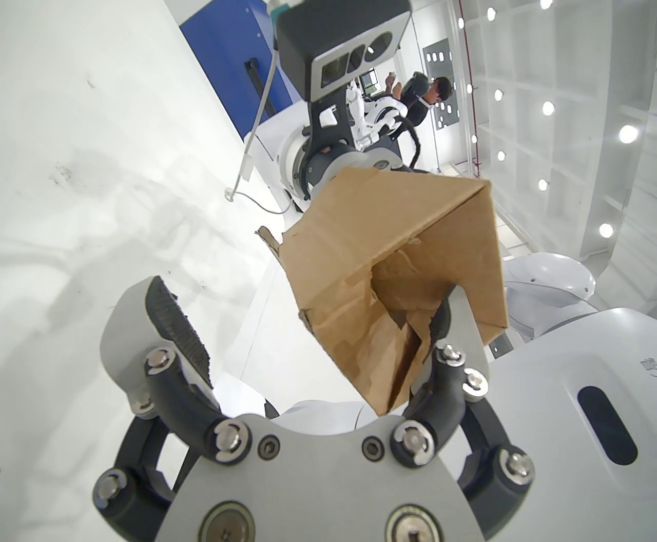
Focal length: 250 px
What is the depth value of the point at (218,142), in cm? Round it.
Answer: 48
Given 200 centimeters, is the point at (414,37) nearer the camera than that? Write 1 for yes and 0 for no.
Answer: 0
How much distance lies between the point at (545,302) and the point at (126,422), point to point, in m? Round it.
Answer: 0.54
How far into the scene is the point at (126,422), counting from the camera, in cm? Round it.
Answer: 22
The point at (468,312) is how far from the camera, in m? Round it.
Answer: 0.10
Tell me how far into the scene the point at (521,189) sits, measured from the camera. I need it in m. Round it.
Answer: 4.94
